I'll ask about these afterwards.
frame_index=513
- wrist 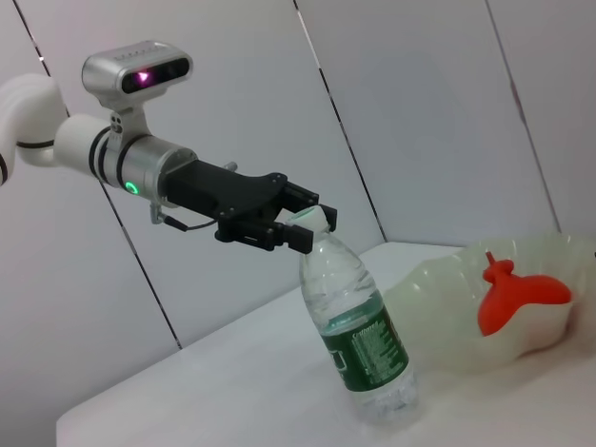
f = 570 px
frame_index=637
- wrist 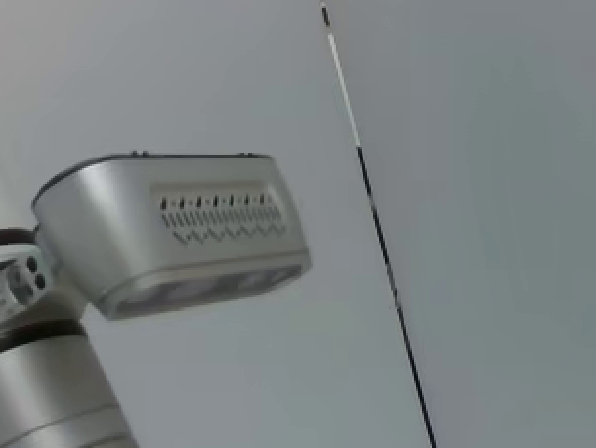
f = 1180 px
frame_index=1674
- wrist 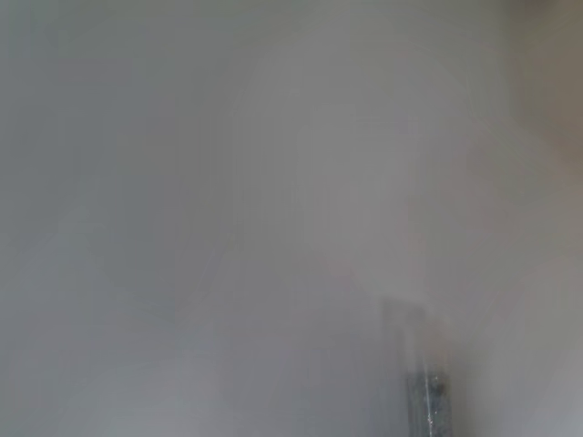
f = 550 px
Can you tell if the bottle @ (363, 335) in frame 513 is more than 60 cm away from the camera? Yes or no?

no

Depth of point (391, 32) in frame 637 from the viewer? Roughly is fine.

97 cm

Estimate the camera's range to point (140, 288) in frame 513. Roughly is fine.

90 cm

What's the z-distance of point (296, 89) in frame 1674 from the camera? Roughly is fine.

22 cm

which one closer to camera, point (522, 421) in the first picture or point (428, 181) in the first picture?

point (522, 421) in the first picture

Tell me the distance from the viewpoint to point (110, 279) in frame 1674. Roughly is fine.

21 cm

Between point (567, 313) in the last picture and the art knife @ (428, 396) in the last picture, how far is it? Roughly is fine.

6 cm

